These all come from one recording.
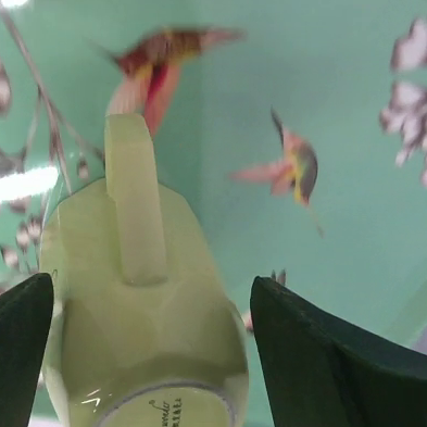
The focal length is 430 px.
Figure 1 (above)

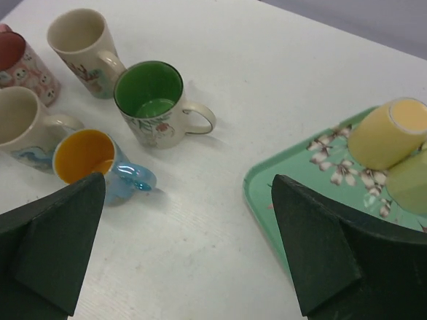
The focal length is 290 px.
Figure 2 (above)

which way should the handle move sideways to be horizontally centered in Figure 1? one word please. right
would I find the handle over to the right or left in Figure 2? left
